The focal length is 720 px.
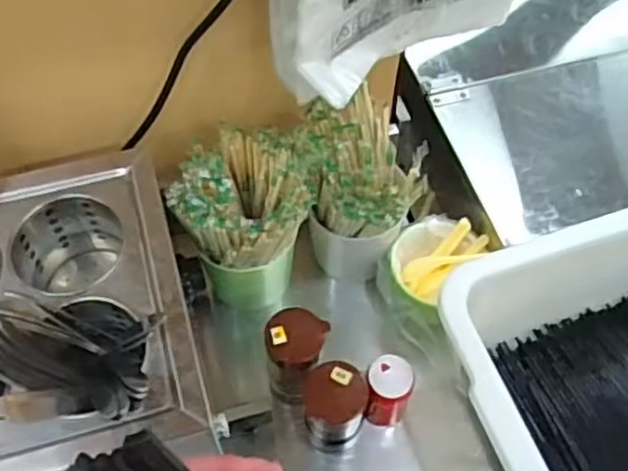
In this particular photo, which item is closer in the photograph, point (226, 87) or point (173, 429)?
point (173, 429)

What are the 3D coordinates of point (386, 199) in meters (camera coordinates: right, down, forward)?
(0.068, -0.034, 0.675)

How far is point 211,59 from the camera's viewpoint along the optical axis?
0.711 metres

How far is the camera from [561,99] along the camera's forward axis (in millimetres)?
886

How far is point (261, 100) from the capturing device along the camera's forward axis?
0.760m

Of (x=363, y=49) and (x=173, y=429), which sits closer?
(x=173, y=429)

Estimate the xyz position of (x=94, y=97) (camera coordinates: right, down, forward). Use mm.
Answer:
(-218, -136, 702)

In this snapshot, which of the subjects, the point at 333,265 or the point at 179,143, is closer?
the point at 179,143

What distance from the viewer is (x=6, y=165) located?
0.709 metres

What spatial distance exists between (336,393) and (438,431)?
0.683ft

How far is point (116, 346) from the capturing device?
0.621 meters

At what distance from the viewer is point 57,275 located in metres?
0.718

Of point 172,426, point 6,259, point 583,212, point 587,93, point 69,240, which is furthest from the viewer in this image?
point 587,93

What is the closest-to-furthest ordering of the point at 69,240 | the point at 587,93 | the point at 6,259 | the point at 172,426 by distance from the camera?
the point at 172,426 < the point at 6,259 < the point at 69,240 < the point at 587,93

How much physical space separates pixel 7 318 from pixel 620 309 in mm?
640

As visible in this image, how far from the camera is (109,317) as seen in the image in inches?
24.90

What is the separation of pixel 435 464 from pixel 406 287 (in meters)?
0.214

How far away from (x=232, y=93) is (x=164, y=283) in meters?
0.235

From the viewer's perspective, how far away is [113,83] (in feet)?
2.286

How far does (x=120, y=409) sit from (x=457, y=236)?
441 mm

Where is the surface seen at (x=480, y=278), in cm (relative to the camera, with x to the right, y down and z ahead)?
(15.7, 4.1, 68.2)

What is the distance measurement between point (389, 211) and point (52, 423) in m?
0.339

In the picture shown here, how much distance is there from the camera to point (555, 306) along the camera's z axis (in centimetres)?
80.1
